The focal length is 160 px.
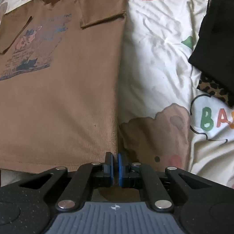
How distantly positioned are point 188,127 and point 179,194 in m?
0.216

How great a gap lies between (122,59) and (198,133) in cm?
22.2

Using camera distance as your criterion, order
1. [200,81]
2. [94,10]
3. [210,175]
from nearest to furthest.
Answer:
1. [210,175]
2. [200,81]
3. [94,10]

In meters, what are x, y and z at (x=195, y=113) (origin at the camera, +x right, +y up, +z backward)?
(0.144, 0.007, -0.279)

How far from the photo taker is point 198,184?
71mm

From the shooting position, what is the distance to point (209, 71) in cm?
26.9

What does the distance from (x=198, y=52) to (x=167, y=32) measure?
0.114 metres

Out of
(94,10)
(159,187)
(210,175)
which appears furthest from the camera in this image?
(94,10)

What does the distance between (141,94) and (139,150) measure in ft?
0.349

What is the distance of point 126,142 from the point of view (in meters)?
0.298

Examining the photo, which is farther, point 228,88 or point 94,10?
point 94,10

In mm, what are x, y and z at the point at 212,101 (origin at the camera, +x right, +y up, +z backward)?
(183, 30, -277)

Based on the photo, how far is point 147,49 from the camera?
1.136ft

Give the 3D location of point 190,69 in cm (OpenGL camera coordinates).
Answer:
(15.2, 9.7, -30.5)

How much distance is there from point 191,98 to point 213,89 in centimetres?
4.7

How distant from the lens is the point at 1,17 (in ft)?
1.784

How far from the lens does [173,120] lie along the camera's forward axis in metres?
0.284

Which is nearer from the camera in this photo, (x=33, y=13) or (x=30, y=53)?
(x=30, y=53)

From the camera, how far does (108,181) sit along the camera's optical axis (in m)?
0.088

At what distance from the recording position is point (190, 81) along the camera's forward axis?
29.5cm

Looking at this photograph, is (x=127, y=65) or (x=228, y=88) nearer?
(x=228, y=88)

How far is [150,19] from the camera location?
0.379m

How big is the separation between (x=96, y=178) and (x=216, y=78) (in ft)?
0.932
